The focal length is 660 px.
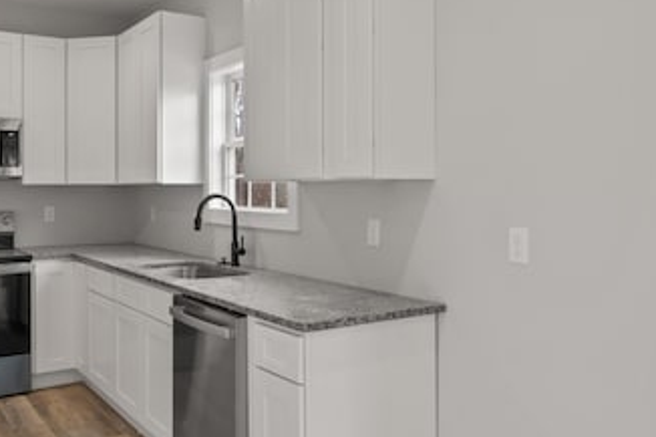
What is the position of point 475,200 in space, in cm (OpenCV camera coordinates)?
(53, -7, 249)

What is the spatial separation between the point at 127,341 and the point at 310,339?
1756mm

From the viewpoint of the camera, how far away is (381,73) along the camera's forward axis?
2.50 metres

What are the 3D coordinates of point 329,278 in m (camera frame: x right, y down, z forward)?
(0.00, 0.29, 3.22)

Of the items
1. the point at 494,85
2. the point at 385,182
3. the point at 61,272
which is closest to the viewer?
the point at 494,85

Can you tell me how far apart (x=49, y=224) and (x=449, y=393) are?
358 cm

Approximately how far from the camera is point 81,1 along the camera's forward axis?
479 cm

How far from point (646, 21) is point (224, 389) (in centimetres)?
195

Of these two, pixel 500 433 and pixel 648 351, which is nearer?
pixel 648 351

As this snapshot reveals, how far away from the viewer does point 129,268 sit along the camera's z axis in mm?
3600

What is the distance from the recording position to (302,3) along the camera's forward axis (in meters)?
2.75

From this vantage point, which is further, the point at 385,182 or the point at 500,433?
the point at 385,182

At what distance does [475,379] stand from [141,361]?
181 centimetres

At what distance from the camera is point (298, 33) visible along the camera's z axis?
279 centimetres

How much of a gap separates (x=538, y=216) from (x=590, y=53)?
540 mm

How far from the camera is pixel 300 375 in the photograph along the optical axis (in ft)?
7.48

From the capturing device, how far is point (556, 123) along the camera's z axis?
223 cm

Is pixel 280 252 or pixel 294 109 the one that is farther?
pixel 280 252

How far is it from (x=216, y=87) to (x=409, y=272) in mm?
2103

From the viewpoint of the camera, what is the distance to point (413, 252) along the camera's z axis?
2758mm

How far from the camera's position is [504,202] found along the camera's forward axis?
2392mm

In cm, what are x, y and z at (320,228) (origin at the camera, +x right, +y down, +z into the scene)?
(-4, 5, 327)

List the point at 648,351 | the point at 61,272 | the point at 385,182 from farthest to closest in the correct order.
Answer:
1. the point at 61,272
2. the point at 385,182
3. the point at 648,351
